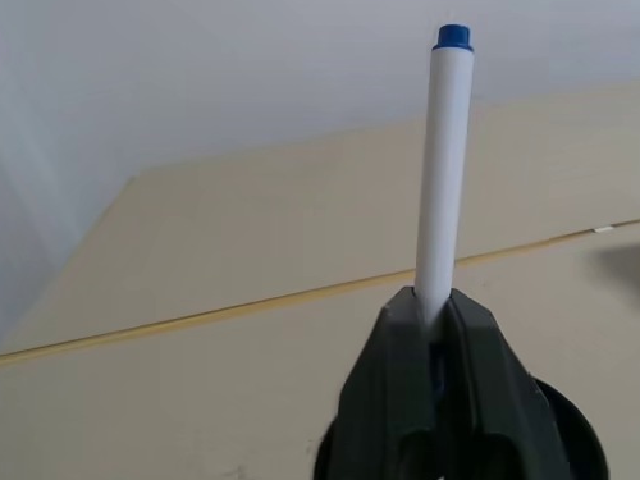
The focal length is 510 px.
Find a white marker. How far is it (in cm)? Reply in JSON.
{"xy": [438, 177], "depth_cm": 11.5}
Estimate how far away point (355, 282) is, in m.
0.473
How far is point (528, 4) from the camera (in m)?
1.116
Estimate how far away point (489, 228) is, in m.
0.526
